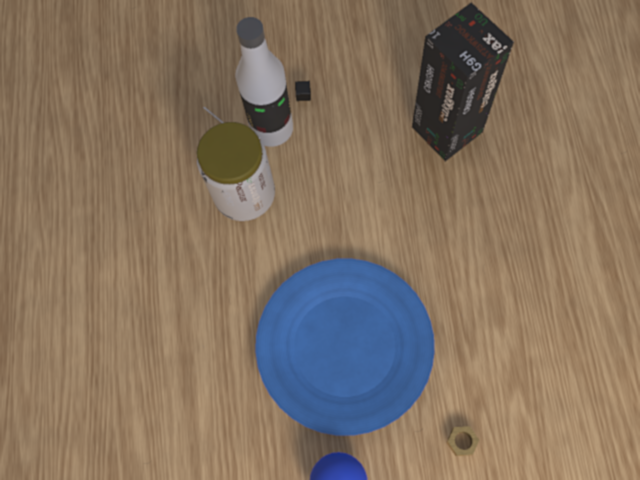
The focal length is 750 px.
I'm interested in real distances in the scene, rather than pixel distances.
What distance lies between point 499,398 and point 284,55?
1.838ft

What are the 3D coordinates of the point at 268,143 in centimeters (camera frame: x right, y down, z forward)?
(-7.1, -13.2, 102.6)

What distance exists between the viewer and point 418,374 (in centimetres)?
90.7

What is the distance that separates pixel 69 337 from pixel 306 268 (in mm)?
316

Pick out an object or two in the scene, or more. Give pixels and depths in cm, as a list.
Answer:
- nut (472, 439): 87.7 cm
- plate (345, 347): 93.2 cm

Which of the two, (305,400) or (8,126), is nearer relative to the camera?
(305,400)

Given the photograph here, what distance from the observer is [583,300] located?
94.3 centimetres

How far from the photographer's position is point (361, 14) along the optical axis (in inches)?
43.25

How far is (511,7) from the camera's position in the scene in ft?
3.579

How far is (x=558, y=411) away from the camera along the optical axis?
899mm

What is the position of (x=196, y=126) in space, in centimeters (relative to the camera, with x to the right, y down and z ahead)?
(-17.3, -15.9, 104.9)

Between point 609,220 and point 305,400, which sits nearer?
point 305,400

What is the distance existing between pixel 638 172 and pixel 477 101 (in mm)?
264

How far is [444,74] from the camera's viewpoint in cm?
85.2

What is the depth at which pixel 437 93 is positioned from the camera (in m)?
0.898

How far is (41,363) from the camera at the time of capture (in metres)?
0.947

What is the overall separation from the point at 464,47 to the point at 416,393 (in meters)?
0.406
